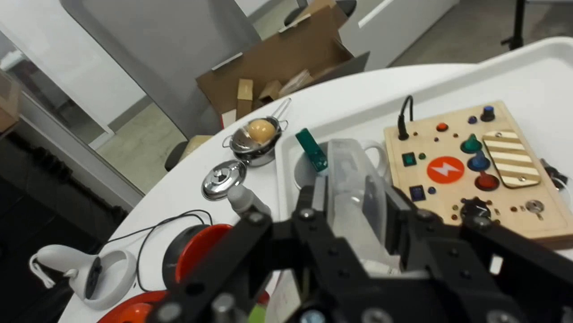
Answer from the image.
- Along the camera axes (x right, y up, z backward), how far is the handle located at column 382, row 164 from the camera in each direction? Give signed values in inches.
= (5.5, -0.1, -18.6)
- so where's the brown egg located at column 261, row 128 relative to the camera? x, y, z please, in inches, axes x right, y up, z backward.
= (-1.8, 2.5, -24.3)
